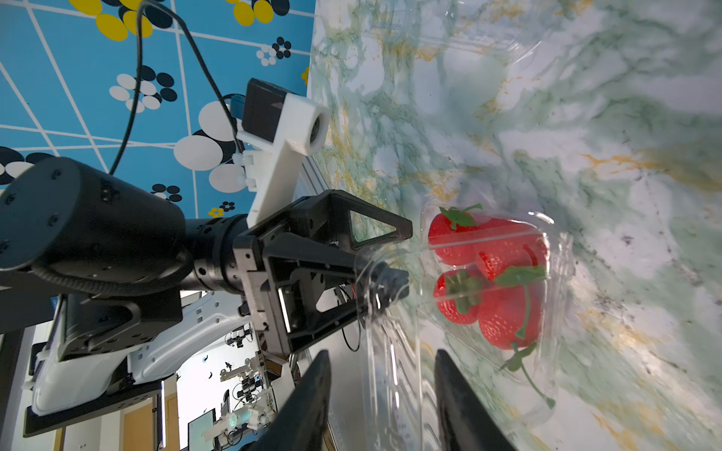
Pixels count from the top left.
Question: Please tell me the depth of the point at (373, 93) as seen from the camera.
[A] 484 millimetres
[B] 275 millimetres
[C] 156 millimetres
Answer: B

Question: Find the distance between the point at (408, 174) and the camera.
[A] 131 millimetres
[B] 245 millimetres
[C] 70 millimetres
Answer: B

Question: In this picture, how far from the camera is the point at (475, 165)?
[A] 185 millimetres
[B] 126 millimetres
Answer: A

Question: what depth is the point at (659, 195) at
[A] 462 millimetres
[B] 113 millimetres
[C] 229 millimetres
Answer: B

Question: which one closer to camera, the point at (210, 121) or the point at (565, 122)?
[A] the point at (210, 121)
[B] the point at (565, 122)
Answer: B

